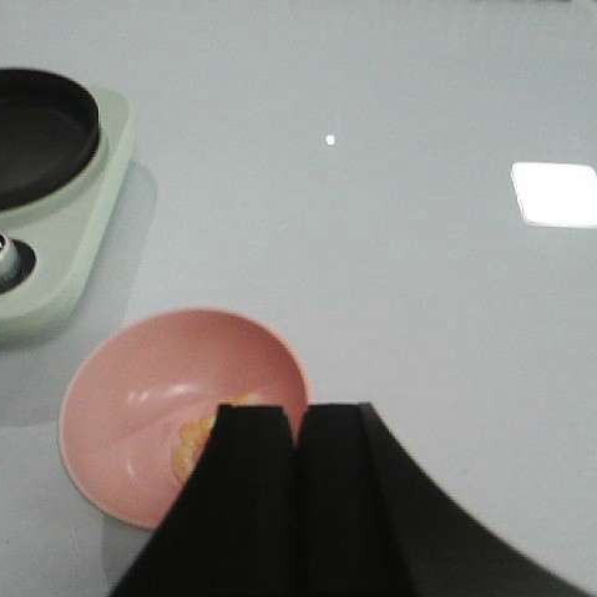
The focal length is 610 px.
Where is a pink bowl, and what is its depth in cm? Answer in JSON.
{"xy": [161, 374], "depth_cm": 38.2}
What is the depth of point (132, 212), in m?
0.511
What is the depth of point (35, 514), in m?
0.353
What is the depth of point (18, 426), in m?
0.387
